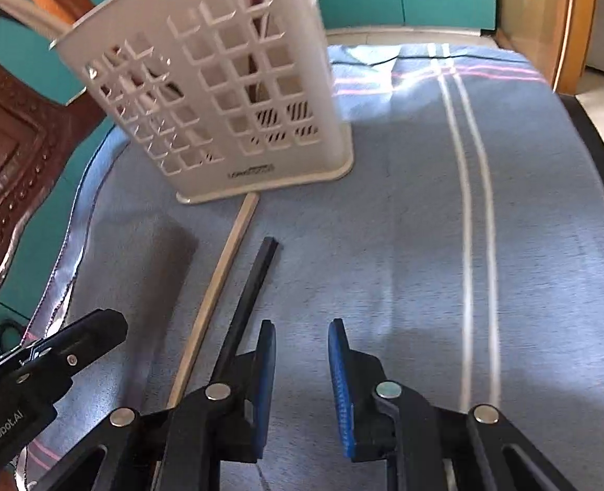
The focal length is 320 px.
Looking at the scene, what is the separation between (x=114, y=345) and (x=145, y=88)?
13.5 centimetres

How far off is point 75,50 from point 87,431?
8.80 inches

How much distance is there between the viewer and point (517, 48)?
0.838m

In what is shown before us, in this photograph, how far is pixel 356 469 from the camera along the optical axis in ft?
0.360

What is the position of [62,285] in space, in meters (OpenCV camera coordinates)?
(-0.205, 0.033, 0.218)

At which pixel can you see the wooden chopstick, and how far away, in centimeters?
(218, 286), 17.8 centimeters

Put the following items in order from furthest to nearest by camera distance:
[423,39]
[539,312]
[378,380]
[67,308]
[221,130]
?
1. [423,39]
2. [67,308]
3. [221,130]
4. [539,312]
5. [378,380]

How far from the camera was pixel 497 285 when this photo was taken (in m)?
0.134

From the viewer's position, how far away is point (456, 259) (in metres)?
0.147

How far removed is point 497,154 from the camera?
163 mm

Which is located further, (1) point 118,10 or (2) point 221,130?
(2) point 221,130

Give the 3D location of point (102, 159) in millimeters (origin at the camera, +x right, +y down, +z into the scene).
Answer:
(-198, -86, 268)

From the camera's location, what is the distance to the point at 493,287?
0.134 metres

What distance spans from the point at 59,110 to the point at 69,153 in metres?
0.041

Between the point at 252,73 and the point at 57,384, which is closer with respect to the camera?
the point at 57,384

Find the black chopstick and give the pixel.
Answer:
(252,291)

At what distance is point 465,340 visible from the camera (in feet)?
0.414

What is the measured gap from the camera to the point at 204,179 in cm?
20.9

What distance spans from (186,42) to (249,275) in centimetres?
12.7
